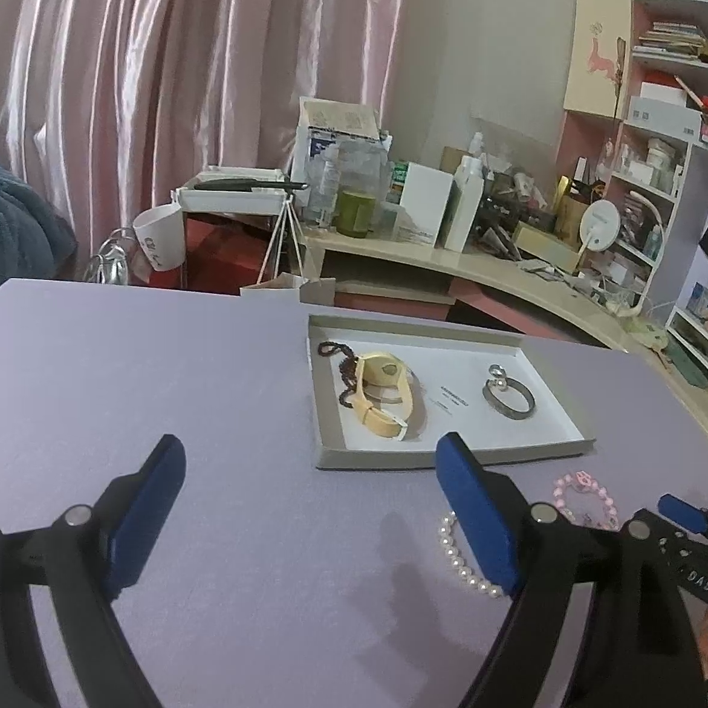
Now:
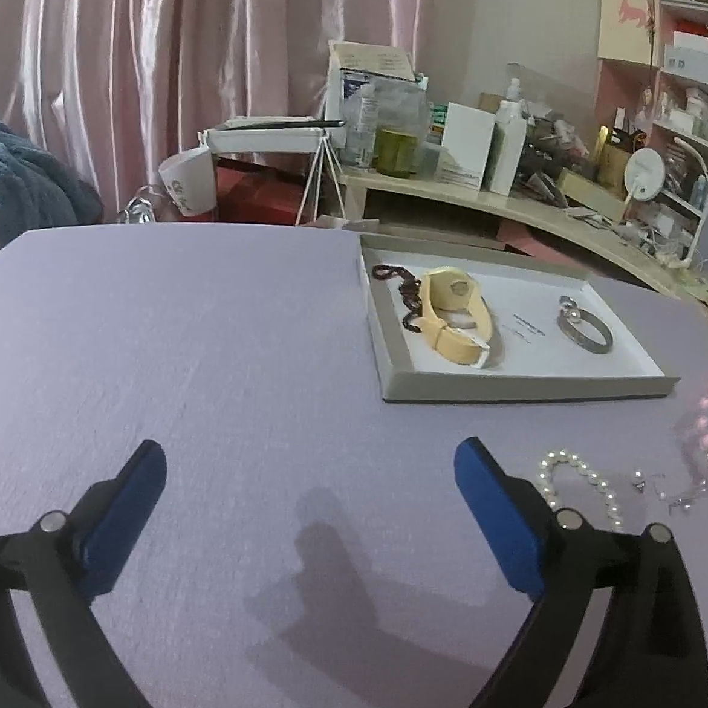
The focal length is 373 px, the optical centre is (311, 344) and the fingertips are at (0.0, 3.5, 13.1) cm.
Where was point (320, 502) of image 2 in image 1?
[269, 547]
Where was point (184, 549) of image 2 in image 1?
[168, 578]
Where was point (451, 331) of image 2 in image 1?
[376, 411]
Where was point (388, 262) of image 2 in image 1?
[333, 338]
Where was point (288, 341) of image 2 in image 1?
[242, 415]
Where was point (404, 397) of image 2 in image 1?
[333, 466]
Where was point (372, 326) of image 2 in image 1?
[312, 402]
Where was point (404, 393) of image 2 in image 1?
[334, 464]
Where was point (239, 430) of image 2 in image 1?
[202, 488]
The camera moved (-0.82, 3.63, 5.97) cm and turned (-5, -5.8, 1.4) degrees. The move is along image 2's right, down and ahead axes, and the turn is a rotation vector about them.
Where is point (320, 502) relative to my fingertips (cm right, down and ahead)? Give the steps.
Match in image 1: (269, 547)
Lens distortion: too large to triangulate
Depth by eye ≈ 16.5 cm
Right of the camera ≈ 0.4 cm
Down from the camera ≈ 7.5 cm
From the fingertips = (right, down, depth) - fingertips = (0.4, 7.5, 16.5) - (0.0, 3.5, 13.1) = (0.4, 4.0, 3.4) cm
Would closing now pinch that exact spot? no
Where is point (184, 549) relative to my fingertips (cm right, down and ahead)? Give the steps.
Match in image 1: (168, 578)
Lens distortion: too large to triangulate
Depth by eye ≈ 14.0 cm
Right of the camera ≈ -5.6 cm
Down from the camera ≈ 9.1 cm
From the fingertips = (right, down, depth) - fingertips = (-5.6, 9.1, 14.0) - (0.0, 3.5, 13.1) = (-5.6, 5.6, 0.9) cm
Would closing now pinch that exact spot? no
